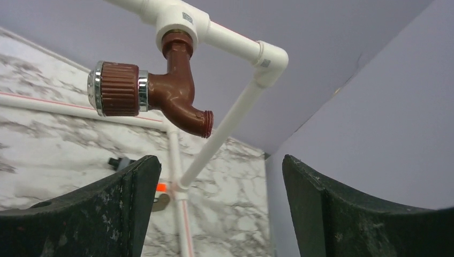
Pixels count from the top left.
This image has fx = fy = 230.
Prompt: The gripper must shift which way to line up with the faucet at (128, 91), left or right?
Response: Left.

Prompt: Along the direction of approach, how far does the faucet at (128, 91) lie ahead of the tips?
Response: 3.2 centimetres.

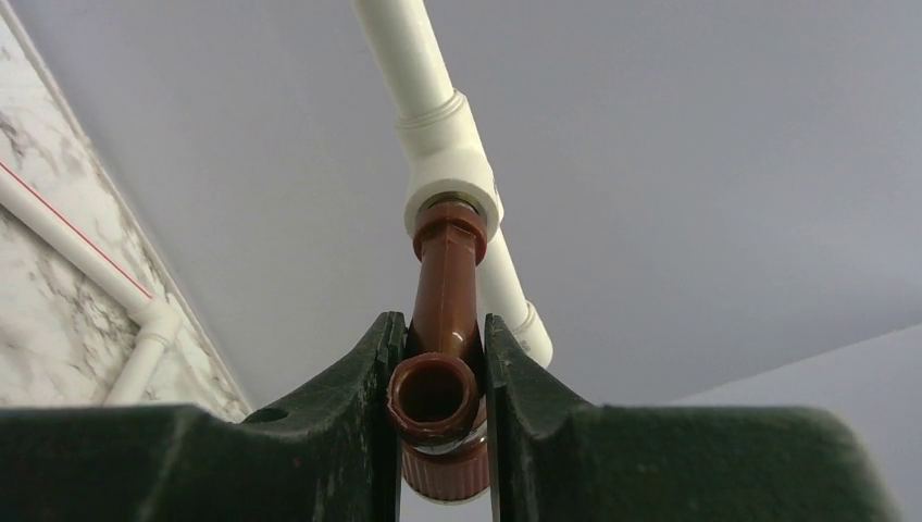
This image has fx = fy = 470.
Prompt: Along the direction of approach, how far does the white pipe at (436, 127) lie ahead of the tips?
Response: 8.1 centimetres.

